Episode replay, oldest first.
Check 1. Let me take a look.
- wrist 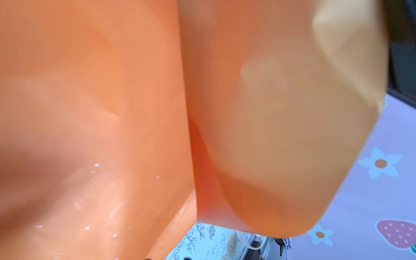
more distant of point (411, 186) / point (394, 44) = Point (411, 186).
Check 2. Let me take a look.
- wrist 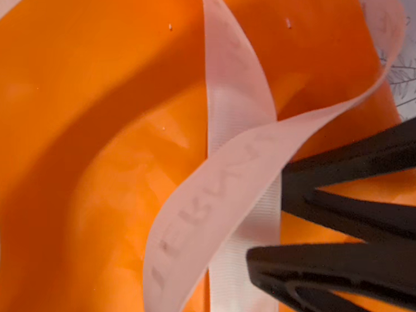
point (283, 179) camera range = 13.6cm.
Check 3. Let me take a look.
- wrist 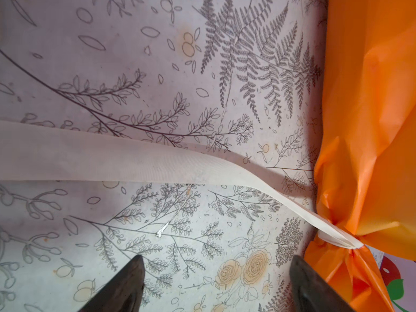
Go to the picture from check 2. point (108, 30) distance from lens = 10.4cm.
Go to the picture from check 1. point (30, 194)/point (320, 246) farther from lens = Point (320, 246).
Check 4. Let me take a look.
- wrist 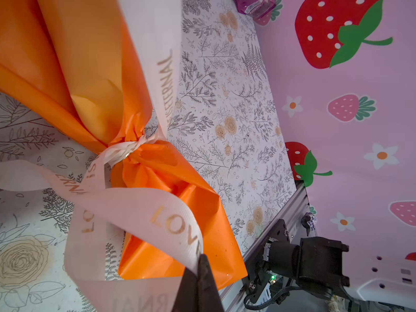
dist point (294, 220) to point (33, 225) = 56.7cm.
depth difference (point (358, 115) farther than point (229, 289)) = 17.6cm.
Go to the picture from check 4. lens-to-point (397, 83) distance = 42.9cm.
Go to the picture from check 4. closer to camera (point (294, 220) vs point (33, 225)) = Point (33, 225).
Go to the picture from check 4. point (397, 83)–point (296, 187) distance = 33.1cm.
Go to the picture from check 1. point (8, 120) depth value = 10.2cm.
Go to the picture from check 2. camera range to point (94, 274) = 11.3cm.
